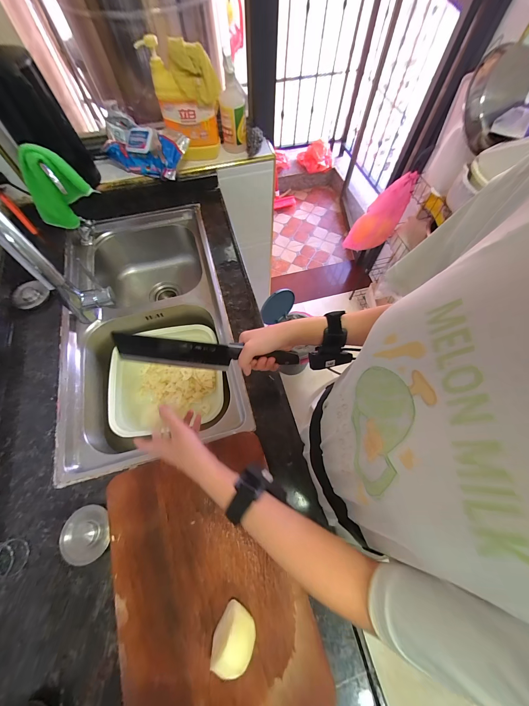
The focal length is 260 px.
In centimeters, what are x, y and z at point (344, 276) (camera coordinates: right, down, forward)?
(55.3, -53.1, 181.5)

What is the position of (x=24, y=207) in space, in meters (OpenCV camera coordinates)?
(-0.708, -0.429, 0.773)

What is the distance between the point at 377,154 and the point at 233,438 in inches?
93.67

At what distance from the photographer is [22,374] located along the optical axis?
0.579 metres

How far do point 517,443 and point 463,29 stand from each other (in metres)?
1.478

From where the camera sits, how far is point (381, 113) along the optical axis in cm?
180.6

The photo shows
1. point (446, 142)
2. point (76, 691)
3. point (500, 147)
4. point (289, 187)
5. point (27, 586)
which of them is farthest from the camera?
point (289, 187)

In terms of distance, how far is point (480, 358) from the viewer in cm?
17.2

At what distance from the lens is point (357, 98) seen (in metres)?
2.011

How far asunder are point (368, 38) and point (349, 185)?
86.4 cm

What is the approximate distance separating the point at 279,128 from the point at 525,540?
2601 mm

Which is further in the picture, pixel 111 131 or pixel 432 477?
pixel 111 131

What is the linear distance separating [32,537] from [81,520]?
0.311 feet

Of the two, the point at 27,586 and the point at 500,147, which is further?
the point at 500,147

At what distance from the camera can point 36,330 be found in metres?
0.662

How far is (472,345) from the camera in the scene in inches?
7.02

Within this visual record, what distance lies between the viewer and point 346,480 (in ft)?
0.936

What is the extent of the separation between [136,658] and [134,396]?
0.541 metres

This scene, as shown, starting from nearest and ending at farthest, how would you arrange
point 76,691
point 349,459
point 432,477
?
point 432,477, point 349,459, point 76,691

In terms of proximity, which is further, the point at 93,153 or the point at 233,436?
the point at 93,153

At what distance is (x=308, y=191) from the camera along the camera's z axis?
2.209 m

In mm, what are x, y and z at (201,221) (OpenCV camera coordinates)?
(-192, -400, 801)

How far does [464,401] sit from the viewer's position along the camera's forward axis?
17.4 centimetres
